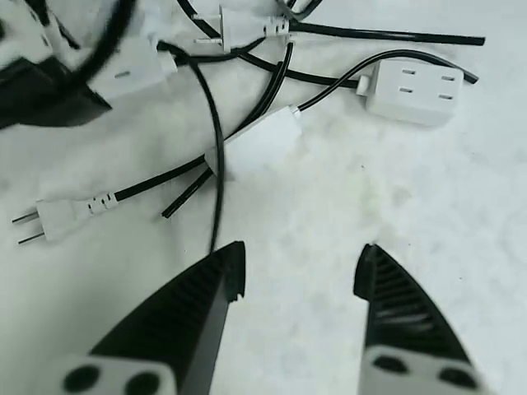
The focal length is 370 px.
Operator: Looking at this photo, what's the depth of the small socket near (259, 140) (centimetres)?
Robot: 19.0 cm or so.
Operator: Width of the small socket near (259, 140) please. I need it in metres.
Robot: Close to 0.024 m.
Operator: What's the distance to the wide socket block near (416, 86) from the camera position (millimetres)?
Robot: It's roughly 207 mm from the lens.
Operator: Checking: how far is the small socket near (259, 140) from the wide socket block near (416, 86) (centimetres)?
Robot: Around 9.4 cm, point to point.
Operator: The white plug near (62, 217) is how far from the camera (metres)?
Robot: I'd estimate 0.202 m.
